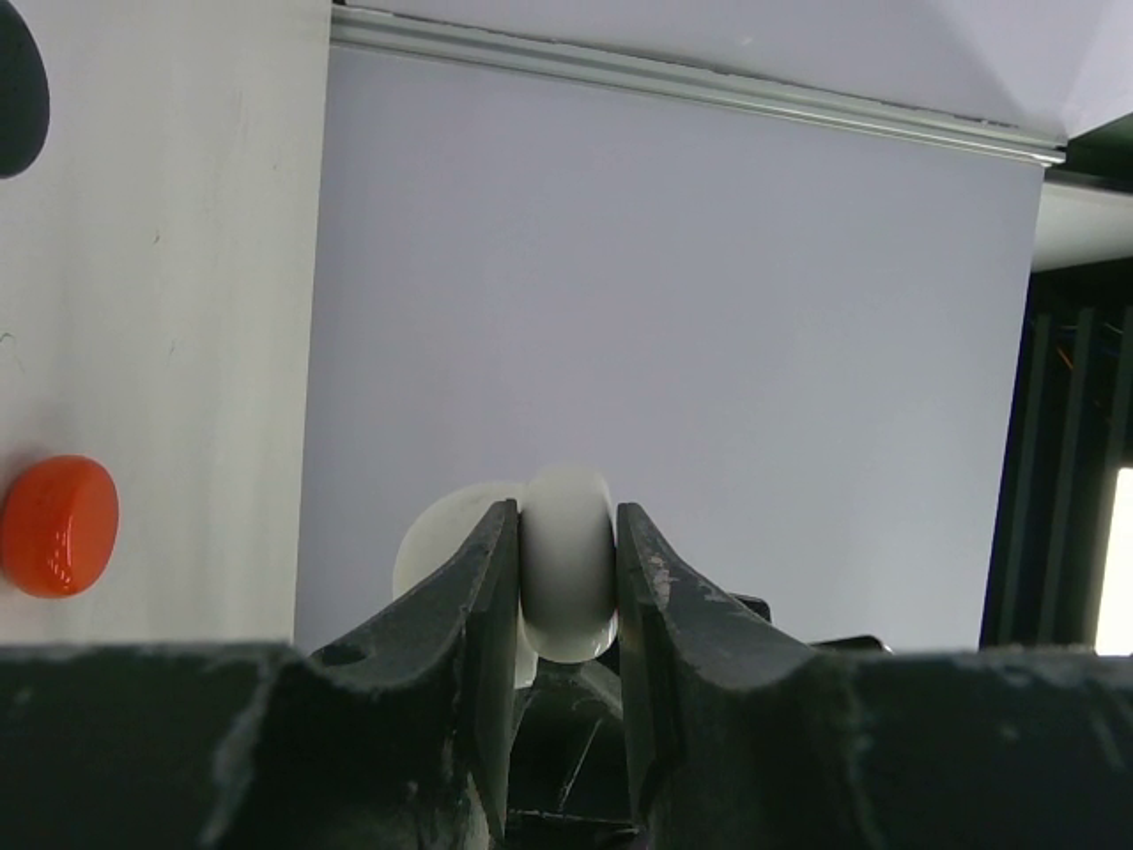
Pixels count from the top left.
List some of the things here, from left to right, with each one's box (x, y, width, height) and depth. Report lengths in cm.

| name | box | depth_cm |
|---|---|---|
| red plastic object | [0, 455, 119, 144] | 22.3 |
| white round object | [520, 468, 98, 196] | 14.0 |

